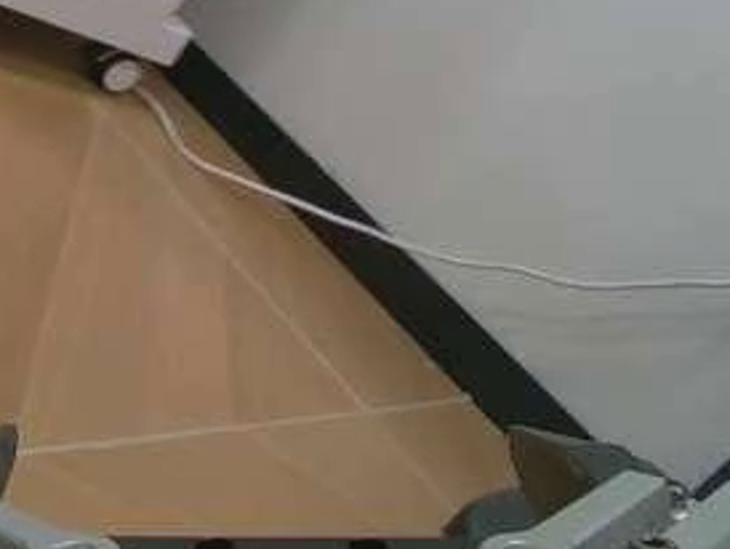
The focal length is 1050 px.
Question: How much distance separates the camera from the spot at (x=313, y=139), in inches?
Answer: about 46.2 inches

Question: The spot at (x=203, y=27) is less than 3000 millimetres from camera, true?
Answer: yes

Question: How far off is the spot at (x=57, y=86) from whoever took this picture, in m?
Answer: about 0.968 metres

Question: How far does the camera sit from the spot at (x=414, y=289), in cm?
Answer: about 110.3 centimetres

